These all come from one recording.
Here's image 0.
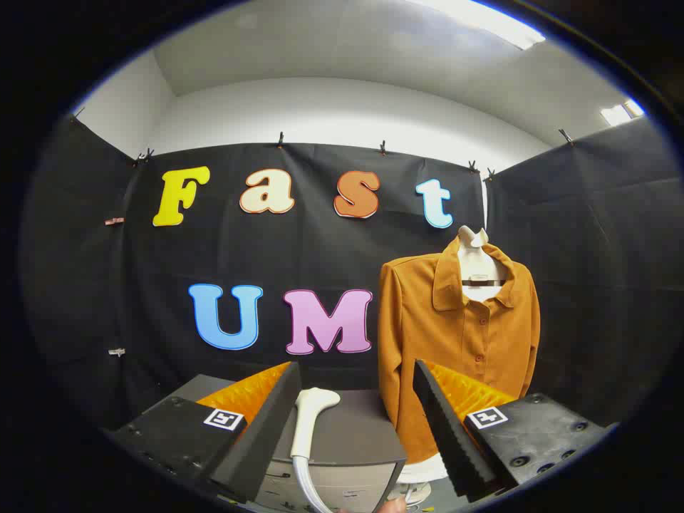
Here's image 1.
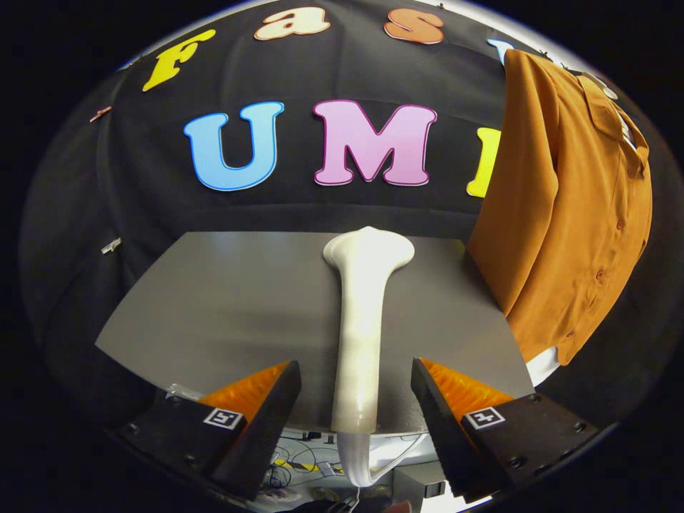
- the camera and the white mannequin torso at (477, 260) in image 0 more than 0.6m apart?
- no
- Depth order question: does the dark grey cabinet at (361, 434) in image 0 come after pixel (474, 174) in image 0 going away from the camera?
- no
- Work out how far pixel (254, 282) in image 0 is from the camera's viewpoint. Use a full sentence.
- Looking through the camera, pixel (254, 282) in image 0 is about 0.900m away.
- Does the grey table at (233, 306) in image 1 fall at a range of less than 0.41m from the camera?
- yes
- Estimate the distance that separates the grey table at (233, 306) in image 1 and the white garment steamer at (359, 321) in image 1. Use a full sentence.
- Measured point to point, the grey table at (233, 306) in image 1 and the white garment steamer at (359, 321) in image 1 are 0.157m apart.
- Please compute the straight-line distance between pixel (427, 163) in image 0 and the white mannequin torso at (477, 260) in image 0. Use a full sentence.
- The white mannequin torso at (477, 260) in image 0 lies at a distance from pixel (427, 163) in image 0 of about 0.916m.
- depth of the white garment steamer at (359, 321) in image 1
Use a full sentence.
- The z-distance from the camera to the white garment steamer at (359, 321) in image 1 is 0.191m.
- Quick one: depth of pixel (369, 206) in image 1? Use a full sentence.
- In camera coordinates, pixel (369, 206) in image 1 has a depth of 0.742m.
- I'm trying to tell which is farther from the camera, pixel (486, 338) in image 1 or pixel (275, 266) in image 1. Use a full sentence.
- Between pixel (486, 338) in image 1 and pixel (275, 266) in image 1, the object deeper in the scene is pixel (275, 266) in image 1.
